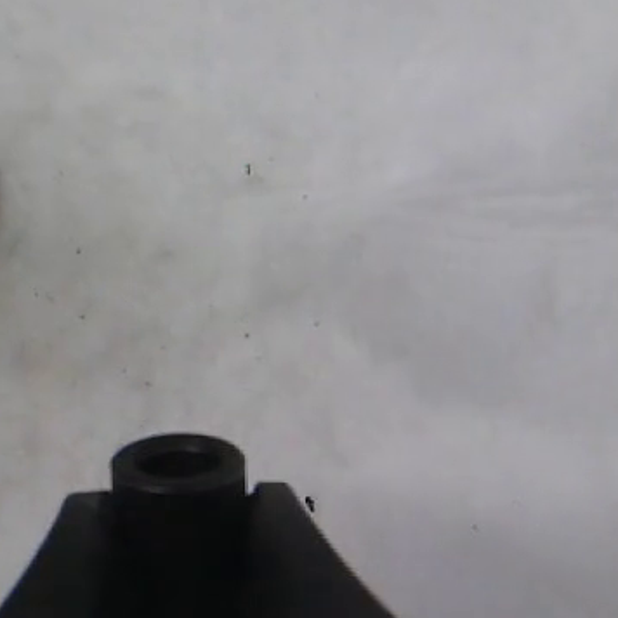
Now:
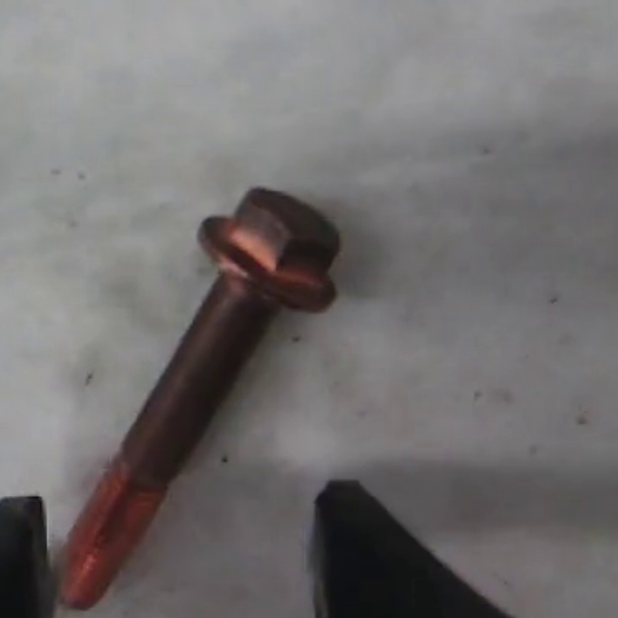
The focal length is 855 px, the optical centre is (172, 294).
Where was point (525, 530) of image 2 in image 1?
[45, 356]
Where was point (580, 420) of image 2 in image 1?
[77, 297]
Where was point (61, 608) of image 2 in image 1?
on the gripper
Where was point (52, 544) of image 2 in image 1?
on the gripper
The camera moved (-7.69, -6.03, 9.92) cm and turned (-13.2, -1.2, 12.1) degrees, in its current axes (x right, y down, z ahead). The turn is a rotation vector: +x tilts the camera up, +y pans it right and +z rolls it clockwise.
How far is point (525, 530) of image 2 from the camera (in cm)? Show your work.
Same point in image 1: (45, 356)
Lens distortion: small
With the camera's turn undone = (45, 356) rotated by (13.2, 1.2, -12.1) degrees = (57, 183)
Shift in x = 57 − 525 = -468 px
Pixels from centre = 57 − 172 = -115 px
Depth = (focal length × move right − pixels from centre × move ahead) ÷ shift = (855 × (-7.69) − (-115) × 9.92) ÷ (-468) = (-6574.95 − (-1140.8)) ÷ (-468) = -5434.15 ÷ (-468) = 11.6 cm
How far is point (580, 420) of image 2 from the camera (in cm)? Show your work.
Same point in image 1: (77, 297)
Lens distortion: small
With the camera's turn undone = (77, 297) rotated by (13.2, 1.2, -12.1) degrees = (75, 117)
Shift in x = 75 − 580 = -505 px
Pixels from centre = 75 − 172 = -97 px
Depth = (focal length × move right − pixels from centre × move ahead) ÷ shift = (855 × (-7.69) − (-97) × 9.92) ÷ (-505) = (-6574.95 − (-962.24)) ÷ (-505) = -5612.71 ÷ (-505) = 11.1 cm
